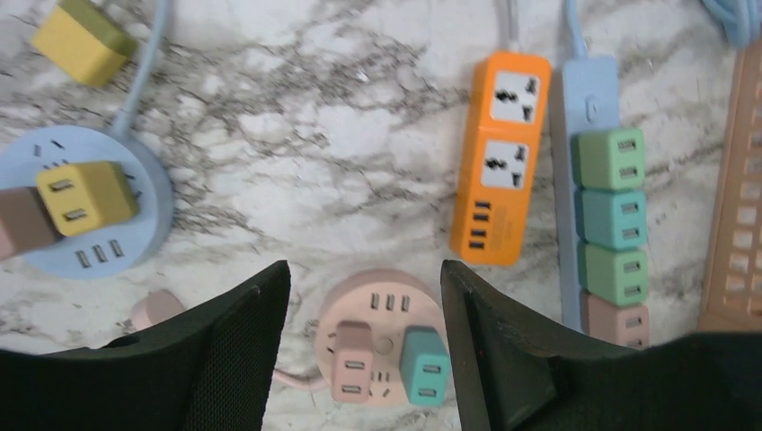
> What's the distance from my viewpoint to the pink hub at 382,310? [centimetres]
30.3 cm from the camera.
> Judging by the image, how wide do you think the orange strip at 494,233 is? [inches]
The orange strip at 494,233: about 2.2 in.
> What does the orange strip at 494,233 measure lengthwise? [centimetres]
15.7 cm or so.
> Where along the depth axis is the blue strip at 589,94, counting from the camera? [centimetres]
I'd estimate 29.2 cm.
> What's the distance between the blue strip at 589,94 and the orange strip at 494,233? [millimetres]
Close to 127 mm.
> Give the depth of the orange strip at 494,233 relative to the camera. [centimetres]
Maybe 30.0 cm.
